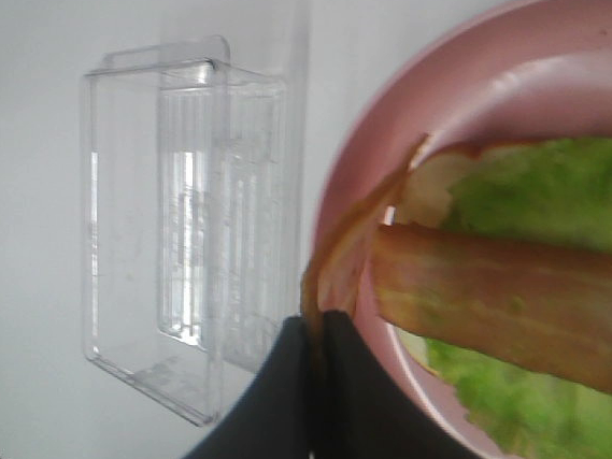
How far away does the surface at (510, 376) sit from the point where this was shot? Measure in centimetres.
About 19.1 centimetres.
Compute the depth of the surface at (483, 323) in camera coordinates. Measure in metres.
About 0.191 metres.
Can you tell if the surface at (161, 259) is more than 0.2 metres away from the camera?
Yes.
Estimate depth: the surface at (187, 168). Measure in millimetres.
About 352 millimetres.
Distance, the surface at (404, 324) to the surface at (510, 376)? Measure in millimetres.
About 43 millimetres.
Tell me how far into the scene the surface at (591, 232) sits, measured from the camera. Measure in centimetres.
About 16.8 centimetres.
